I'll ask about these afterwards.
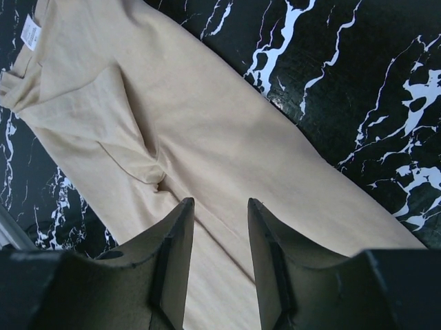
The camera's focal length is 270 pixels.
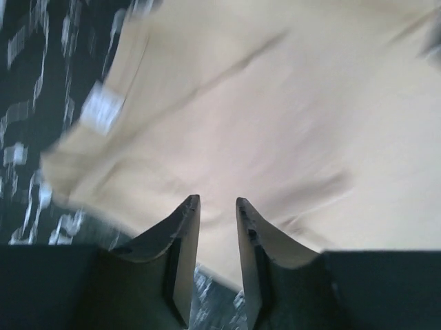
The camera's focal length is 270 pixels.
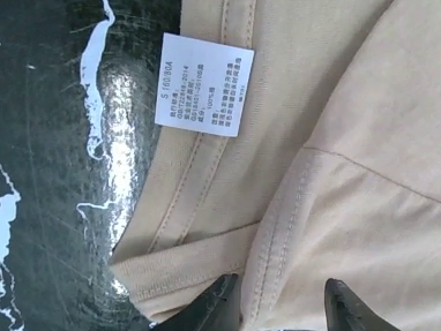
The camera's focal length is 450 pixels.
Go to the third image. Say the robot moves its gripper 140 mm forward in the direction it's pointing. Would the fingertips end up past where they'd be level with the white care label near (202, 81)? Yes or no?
yes
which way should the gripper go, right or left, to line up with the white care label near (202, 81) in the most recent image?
left
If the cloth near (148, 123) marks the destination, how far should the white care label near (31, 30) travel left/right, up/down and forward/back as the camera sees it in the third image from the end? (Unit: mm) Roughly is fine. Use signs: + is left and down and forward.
[-163, +124, -75]
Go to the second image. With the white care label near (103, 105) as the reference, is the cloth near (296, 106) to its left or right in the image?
right
